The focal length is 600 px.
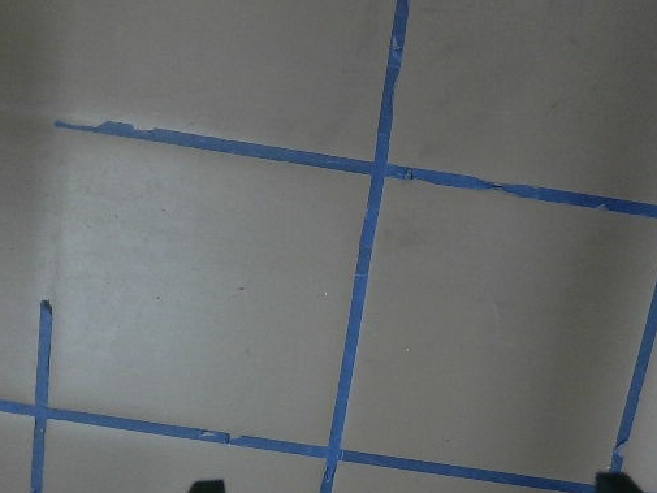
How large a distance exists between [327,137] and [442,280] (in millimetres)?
145

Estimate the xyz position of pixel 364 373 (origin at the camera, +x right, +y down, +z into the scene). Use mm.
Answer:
(30, 105, 491)

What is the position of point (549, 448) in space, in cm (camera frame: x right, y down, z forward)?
(18.6, 17.0, 49.1)

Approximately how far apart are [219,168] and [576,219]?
28.2 cm

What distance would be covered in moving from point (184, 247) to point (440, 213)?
0.204m

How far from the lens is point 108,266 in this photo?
0.490 metres

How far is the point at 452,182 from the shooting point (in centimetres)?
46.5

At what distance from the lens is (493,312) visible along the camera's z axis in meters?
0.478

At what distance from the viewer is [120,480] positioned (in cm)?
51.9

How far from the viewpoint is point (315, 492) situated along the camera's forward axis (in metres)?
0.509

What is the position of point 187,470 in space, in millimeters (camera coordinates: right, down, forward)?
(-119, 191, 514)

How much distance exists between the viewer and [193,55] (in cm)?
46.4

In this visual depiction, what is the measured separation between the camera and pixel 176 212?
481 mm

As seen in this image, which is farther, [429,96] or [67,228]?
[67,228]

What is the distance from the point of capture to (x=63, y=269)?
0.492 meters

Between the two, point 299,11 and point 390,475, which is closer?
point 299,11

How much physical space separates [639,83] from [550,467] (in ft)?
1.045

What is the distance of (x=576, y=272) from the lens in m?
0.469

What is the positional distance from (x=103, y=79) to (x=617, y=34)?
15.25 inches

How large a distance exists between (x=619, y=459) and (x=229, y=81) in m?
0.444
